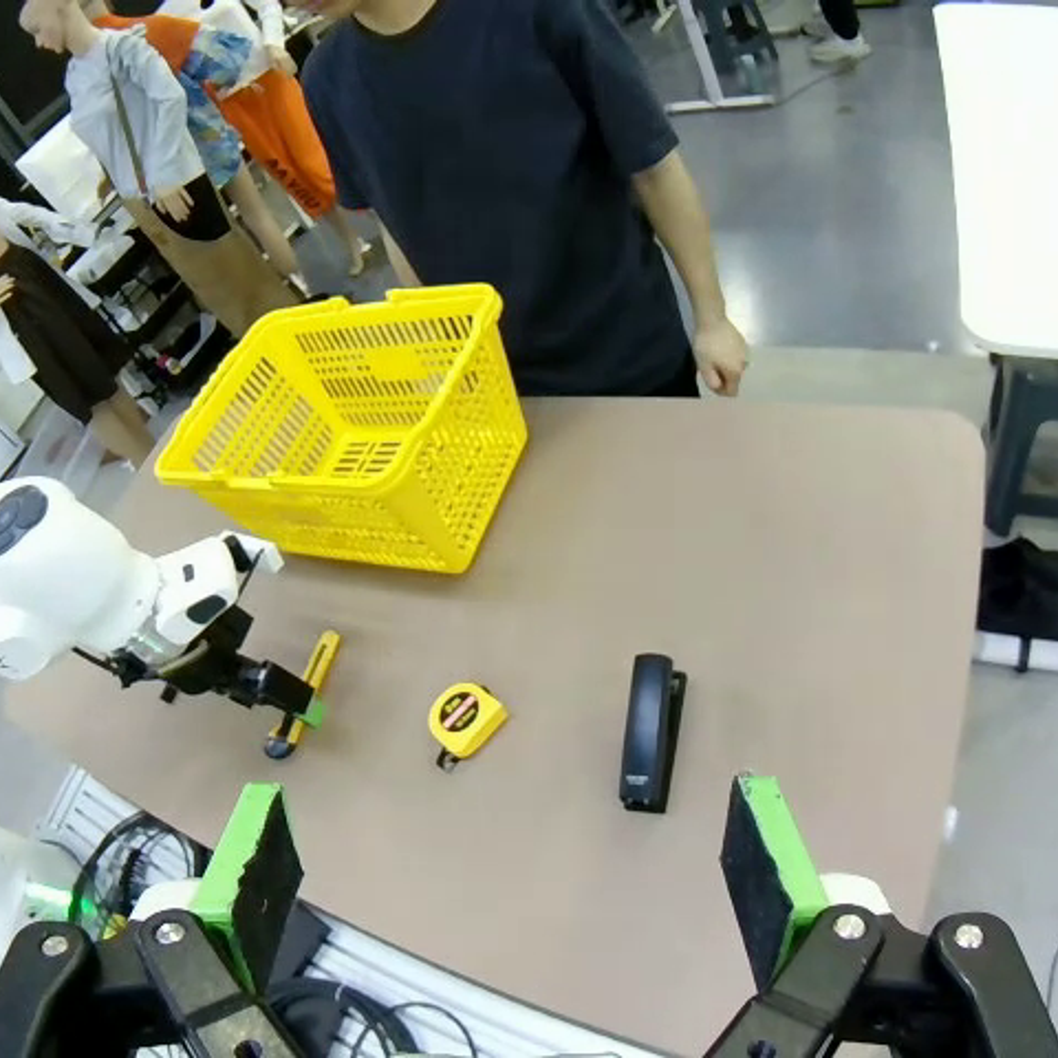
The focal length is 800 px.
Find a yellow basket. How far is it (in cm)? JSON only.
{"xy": [358, 433], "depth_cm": 100.2}
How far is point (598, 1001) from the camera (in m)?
0.511
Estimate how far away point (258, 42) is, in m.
2.271
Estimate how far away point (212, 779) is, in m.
0.776
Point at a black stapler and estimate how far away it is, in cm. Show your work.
Pixel: (649, 732)
Edge pixels: (640, 812), (662, 655)
Size in the image = sqrt((662 - 640)**2 + (812 - 655)**2) = 159 px
Physical size ~ 12.0 cm
Depth = focal length * physical size / size in the image = 800 * 12.0 / 159 = 60.4 cm
